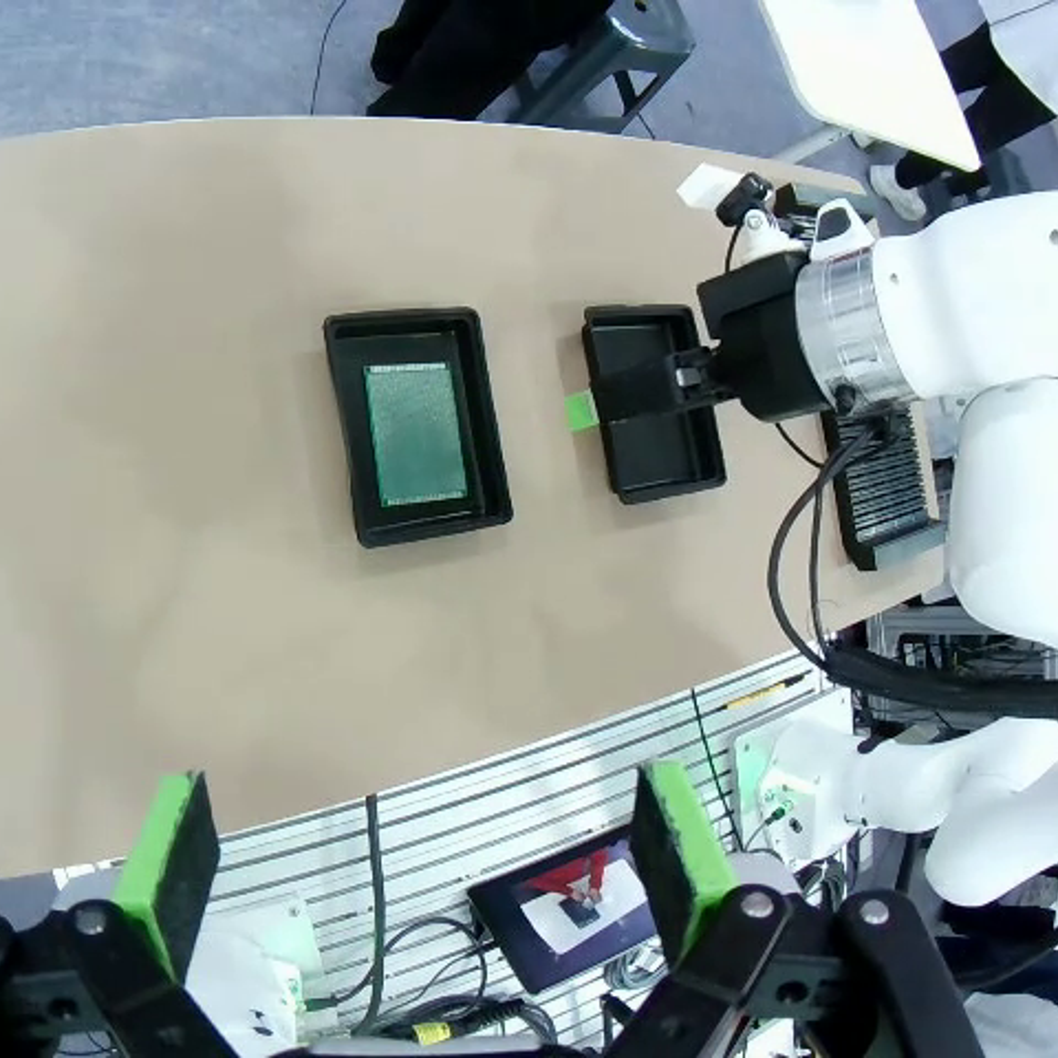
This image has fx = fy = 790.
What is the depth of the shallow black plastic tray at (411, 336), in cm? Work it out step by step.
Physical span ≈ 19.0 cm
Opposite edges: (400, 312), (436, 536)
Span in the image = √((436 − 400)² + (536 − 312)²) = 227 px
Depth = focal length × physical span ÷ span in the image = 790 × 19.0 ÷ 227 = 66.1 cm
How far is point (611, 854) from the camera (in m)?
0.86
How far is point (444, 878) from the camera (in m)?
0.81
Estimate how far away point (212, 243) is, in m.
0.61
